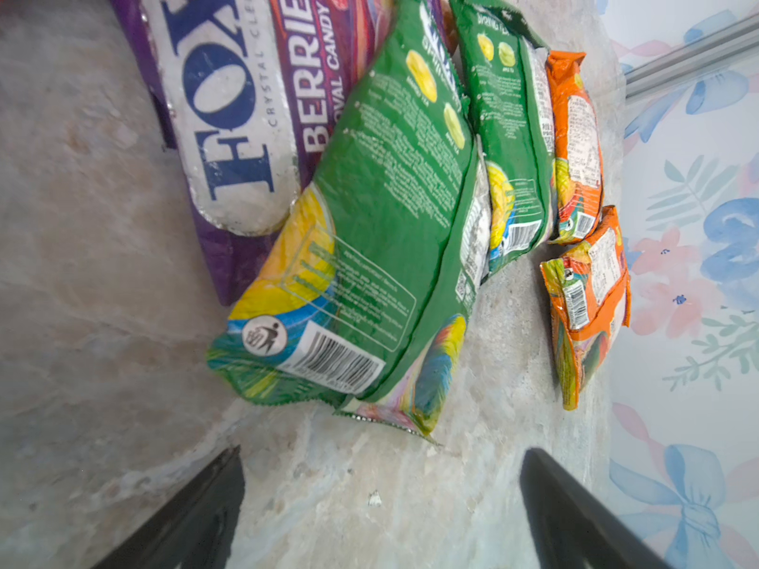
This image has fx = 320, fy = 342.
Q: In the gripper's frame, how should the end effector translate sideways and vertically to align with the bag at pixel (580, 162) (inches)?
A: Right by 6.2in / up by 2.2in.
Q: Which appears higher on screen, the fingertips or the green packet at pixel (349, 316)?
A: The green packet at pixel (349, 316).
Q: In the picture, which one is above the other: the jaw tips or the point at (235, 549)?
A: The jaw tips.
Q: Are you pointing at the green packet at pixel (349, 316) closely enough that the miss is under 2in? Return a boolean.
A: True
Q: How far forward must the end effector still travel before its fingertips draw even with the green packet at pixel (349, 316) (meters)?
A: Roughly 0.026m.
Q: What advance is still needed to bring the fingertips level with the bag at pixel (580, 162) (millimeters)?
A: Roughly 200mm.
